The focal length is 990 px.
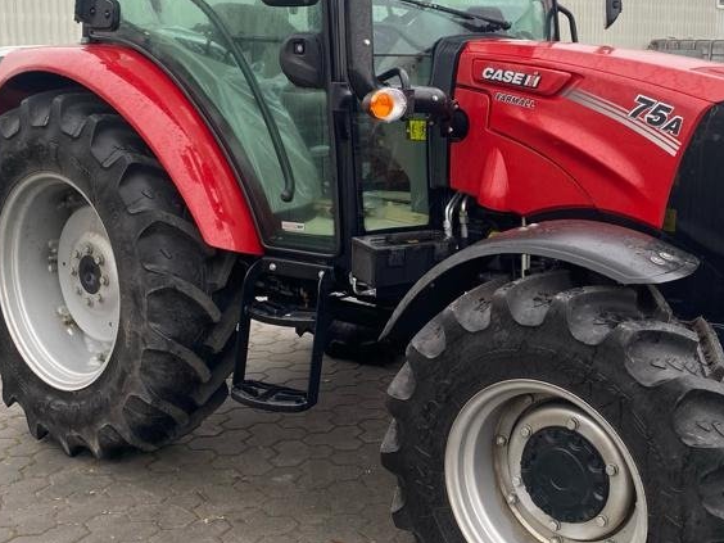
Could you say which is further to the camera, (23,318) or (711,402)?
(23,318)

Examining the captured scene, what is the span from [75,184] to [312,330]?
1094mm

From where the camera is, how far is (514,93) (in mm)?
3067

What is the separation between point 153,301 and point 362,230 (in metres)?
0.78

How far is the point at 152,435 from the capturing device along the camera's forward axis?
12.5 feet

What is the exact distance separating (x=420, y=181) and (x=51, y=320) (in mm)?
1907

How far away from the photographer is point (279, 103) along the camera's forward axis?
359 centimetres

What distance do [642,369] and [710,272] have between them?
53 cm

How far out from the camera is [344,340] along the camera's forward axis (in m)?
4.80

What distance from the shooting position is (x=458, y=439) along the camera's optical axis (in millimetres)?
2801

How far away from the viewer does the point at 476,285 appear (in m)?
3.12

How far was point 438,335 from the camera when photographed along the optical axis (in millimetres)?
2773

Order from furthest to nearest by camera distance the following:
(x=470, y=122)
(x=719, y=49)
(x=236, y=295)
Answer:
(x=719, y=49) > (x=236, y=295) > (x=470, y=122)

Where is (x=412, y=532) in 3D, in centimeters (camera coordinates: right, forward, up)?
(15, 291, -75)

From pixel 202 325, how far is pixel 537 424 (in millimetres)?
1417

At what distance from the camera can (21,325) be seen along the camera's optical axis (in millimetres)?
4379

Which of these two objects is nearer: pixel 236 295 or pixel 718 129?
pixel 718 129

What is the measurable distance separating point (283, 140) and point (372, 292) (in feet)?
2.09

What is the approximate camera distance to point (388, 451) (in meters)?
2.90

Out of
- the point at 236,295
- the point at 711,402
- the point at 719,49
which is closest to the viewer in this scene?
the point at 711,402

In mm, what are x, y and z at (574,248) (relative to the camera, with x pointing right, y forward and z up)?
(568, 2616, 60)

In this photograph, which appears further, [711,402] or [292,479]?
[292,479]

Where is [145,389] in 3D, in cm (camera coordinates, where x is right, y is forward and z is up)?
(-76, 367, -41)
